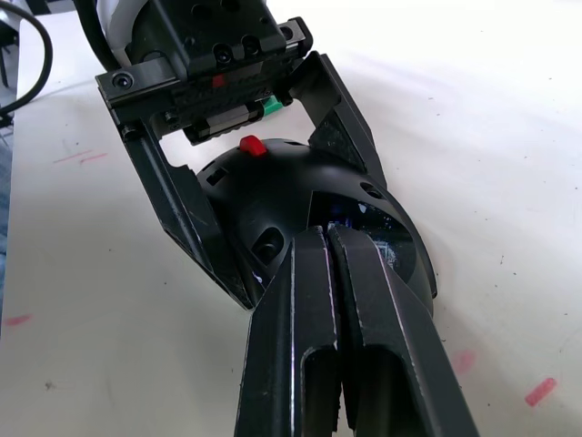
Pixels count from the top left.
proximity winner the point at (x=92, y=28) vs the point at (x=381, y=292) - The point at (x=381, y=292)
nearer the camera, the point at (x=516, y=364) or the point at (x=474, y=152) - The point at (x=516, y=364)
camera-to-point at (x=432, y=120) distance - 8 inches
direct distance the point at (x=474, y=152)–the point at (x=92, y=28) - 6 inches
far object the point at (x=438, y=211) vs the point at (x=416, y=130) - The point at (x=416, y=130)
